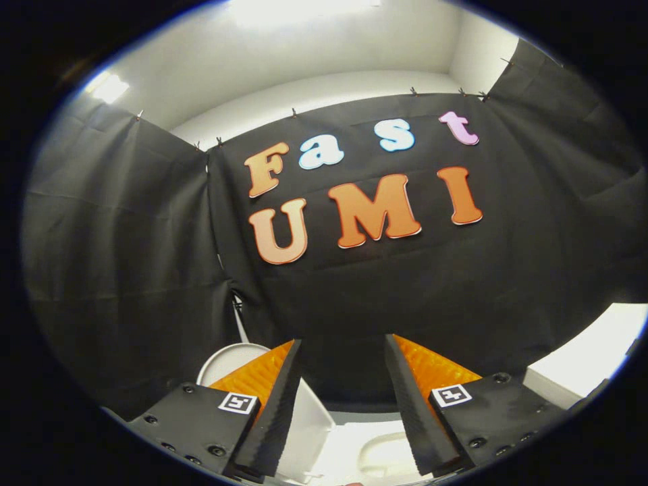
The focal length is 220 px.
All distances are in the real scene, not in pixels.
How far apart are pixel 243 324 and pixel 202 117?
1.92 m

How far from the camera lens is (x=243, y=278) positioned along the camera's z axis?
1.19 meters

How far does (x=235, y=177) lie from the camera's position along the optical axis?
1178mm

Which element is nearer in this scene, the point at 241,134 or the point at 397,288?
the point at 397,288

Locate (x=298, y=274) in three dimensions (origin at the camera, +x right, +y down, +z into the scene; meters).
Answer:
(-0.129, 0.176, 1.073)

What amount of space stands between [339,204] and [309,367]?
1.04 metres

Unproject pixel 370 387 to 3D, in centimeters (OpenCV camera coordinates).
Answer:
(24.3, 93.3, 97.1)

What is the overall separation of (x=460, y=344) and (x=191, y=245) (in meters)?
1.48

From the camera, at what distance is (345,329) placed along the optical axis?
1.00 metres

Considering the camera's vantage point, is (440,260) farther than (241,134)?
No

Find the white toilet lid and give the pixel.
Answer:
(233, 358)

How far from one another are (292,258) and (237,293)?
45.3cm

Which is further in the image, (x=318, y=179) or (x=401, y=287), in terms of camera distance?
(x=318, y=179)

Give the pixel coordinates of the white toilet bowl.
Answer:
(375, 451)

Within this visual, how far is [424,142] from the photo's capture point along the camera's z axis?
0.94 metres

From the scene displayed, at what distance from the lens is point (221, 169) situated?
1.22 metres

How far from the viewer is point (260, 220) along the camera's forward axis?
112.4cm

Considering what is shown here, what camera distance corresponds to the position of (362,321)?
3.202ft

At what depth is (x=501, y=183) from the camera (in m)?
0.81
